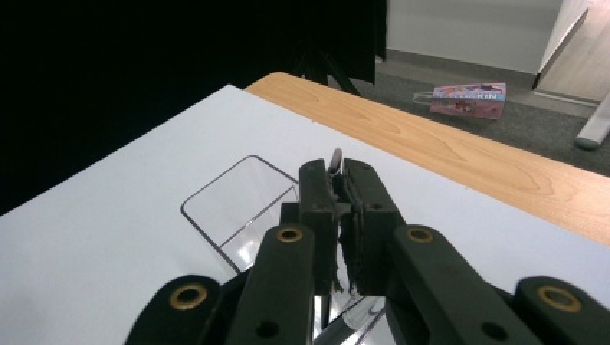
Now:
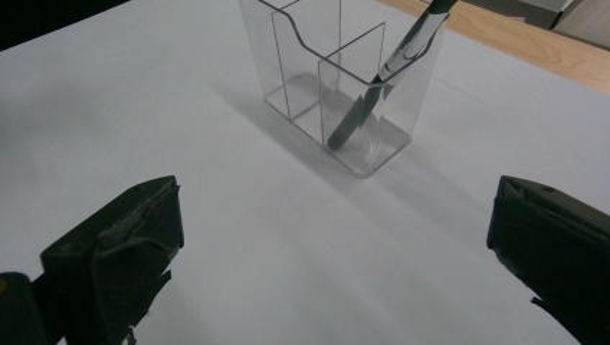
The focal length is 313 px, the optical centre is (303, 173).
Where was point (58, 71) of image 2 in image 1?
[26, 254]
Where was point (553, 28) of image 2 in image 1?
[535, 87]
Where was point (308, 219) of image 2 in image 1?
out of view
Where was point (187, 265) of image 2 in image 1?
out of view
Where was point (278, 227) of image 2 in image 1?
out of view
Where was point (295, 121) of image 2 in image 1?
hidden
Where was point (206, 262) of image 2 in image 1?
out of view
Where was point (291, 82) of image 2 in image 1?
hidden
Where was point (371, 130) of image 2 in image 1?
out of view
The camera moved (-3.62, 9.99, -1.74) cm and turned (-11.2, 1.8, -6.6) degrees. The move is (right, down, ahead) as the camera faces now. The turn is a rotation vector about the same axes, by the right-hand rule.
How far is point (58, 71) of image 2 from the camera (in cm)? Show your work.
Match in image 1: (26, 254)
Lens distortion: small
With the camera's turn undone = (26, 254) rotated by (11.2, -1.8, 6.6) degrees = (10, 160)
Shift in y = 160 - 71 = 89 px
Pixels from centre = 160 - 173 = -13 px
Depth = (focal length × move down - pixels from centre × move ahead) / shift = (313 × 9.99 - (-13) × (-1.74)) / 89 = (3126.87 - 22.62) / 89 = 3104.25 / 89 = 34.9 cm
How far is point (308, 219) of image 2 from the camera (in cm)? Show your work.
Match in image 1: out of view, so can't triangulate
Depth ≈ 21.3 cm
